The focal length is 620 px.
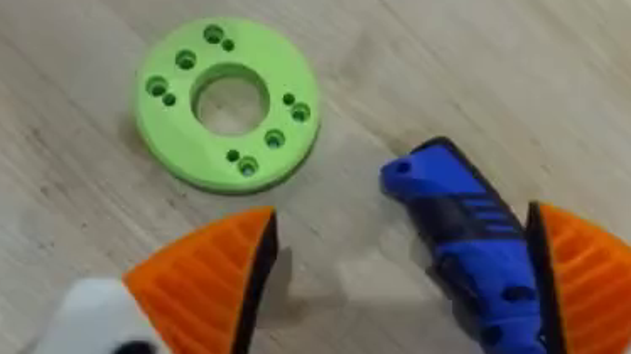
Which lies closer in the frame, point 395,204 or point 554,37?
point 395,204

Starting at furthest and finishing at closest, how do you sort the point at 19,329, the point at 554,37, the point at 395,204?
the point at 554,37, the point at 395,204, the point at 19,329

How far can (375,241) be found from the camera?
1.076ft

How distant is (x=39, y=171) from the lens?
0.31 m

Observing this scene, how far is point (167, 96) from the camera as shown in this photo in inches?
12.17

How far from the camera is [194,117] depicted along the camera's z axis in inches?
12.15

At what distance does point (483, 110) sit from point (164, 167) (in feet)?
0.59

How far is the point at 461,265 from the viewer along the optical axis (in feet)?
0.96

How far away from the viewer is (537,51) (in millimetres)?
365

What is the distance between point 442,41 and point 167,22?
0.15 m

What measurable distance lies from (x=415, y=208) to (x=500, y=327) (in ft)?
0.24

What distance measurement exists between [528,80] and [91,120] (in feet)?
0.80

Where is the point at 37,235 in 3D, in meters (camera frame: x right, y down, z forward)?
(-0.129, 0.028, 0.306)

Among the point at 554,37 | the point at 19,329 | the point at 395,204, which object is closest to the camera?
the point at 19,329

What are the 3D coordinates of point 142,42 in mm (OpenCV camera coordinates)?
(-88, -69, 332)

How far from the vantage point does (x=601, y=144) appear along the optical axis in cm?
35.9

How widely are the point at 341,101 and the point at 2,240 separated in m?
0.18

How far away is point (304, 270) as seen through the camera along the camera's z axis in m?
0.32

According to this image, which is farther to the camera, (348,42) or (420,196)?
(348,42)

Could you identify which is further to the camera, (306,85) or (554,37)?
(554,37)

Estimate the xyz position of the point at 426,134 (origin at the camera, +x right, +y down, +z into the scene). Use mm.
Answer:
(62, -24, 344)

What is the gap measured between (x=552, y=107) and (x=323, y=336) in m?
0.19

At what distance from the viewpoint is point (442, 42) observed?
14.04 inches
